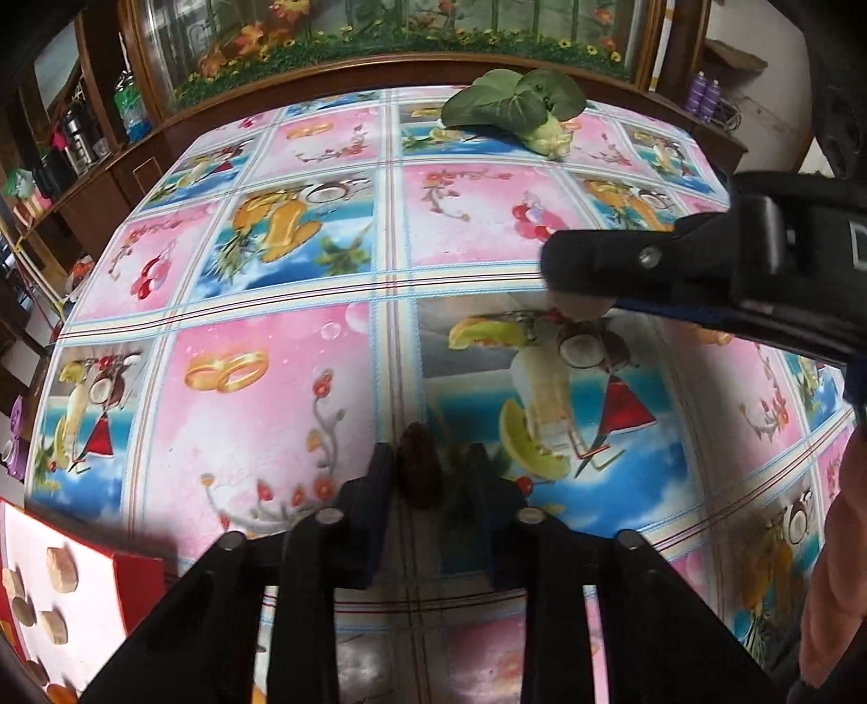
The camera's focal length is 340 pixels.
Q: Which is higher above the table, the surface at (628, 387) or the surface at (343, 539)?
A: The surface at (343, 539).
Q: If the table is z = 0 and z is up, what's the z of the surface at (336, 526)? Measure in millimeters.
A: 47mm.
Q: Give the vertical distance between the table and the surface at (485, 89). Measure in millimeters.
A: 52mm.
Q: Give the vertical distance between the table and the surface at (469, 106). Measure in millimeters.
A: 35mm.
